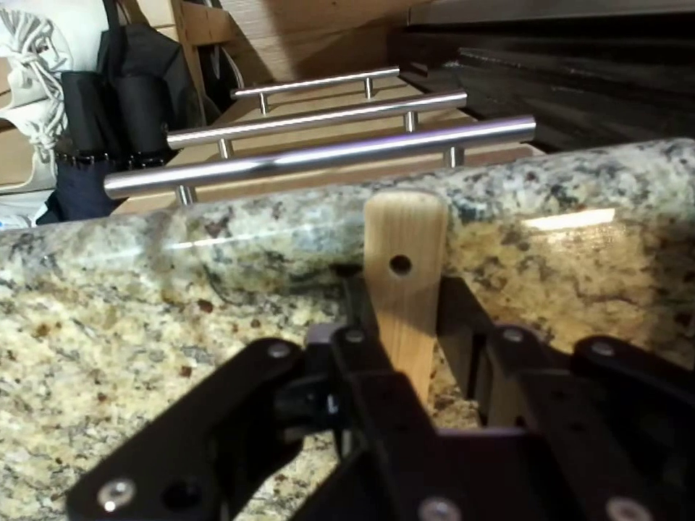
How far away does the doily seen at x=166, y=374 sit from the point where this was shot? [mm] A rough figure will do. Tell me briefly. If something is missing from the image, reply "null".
null
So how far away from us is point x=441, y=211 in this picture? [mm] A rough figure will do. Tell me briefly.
I'd say 149 mm.
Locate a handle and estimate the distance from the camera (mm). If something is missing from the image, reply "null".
x=407, y=303, 161 mm
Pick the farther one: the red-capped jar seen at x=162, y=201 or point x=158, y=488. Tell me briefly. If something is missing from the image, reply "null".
null
